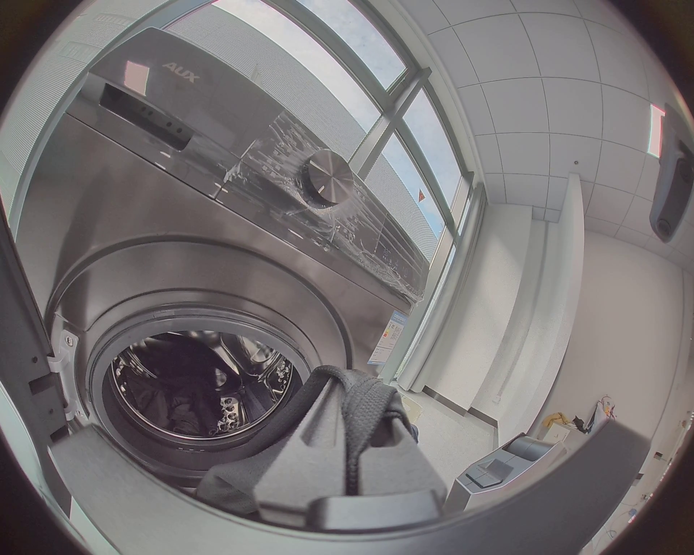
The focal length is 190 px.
Can you tell how far the spot at (453,390) is from the camera?
[1] 12 ft
[2] 6 ft
2
At what distance from the camera does the spot at (423,352) appear?
[1] 6 ft
[2] 4 ft
[3] 10 ft
1
Estimate the distance between the camera and the spot at (439,298).
[1] 7 ft
[2] 1 ft
[3] 2 ft
[4] 3 ft
1
Please estimate how far the spot at (385,224) lies from the spot at (453,390).
[1] 8 ft
[2] 16 ft
1
